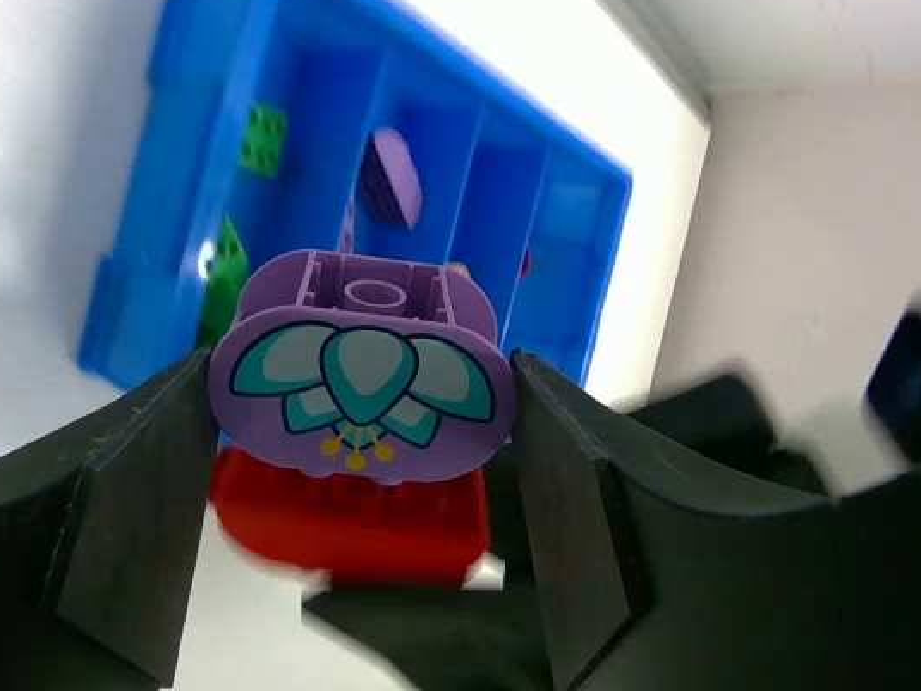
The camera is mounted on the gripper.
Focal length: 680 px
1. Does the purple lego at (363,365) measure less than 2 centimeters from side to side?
nope
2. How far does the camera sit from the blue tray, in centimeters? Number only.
45.7
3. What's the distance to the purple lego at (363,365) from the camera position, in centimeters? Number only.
13.0
